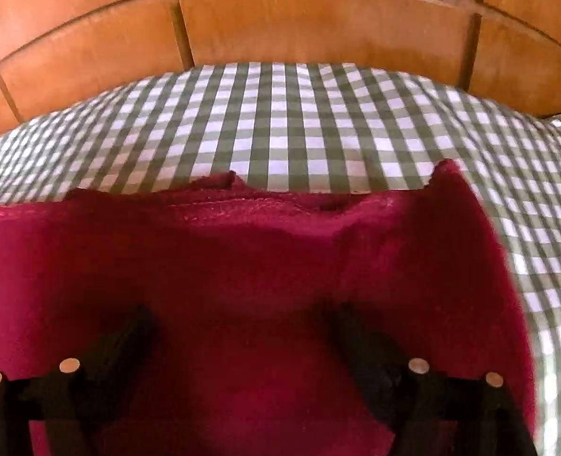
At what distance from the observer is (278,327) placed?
0.12m

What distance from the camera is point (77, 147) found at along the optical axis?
0.25m

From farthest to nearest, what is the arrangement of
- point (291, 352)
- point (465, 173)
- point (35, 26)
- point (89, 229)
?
point (35, 26), point (465, 173), point (89, 229), point (291, 352)

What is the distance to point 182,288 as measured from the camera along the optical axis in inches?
4.97

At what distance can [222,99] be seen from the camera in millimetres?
269

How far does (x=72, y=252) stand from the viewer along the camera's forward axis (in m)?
0.14

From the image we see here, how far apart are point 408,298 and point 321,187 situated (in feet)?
0.33

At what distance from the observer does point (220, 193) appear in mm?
157

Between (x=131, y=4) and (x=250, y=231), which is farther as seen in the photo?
(x=131, y=4)

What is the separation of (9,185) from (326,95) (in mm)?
387

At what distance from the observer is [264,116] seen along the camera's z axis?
0.25 metres

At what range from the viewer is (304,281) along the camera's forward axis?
0.423 ft

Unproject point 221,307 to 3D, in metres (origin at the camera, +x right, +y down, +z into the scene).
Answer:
(-0.025, 0.035, 0.121)

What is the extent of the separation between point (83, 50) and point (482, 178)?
0.51 meters

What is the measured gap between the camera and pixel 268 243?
141 mm

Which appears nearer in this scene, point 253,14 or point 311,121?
point 311,121

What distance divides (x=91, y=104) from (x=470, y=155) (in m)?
0.45

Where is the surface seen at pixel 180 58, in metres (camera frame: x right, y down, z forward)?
(-0.126, -0.230, 0.325)

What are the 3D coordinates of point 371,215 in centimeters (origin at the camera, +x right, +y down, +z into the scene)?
(4.8, -0.6, 14.8)

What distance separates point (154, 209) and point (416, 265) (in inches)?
5.53

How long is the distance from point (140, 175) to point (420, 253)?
0.676 feet

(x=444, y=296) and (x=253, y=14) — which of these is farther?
(x=253, y=14)

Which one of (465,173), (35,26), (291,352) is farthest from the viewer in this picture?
(35,26)
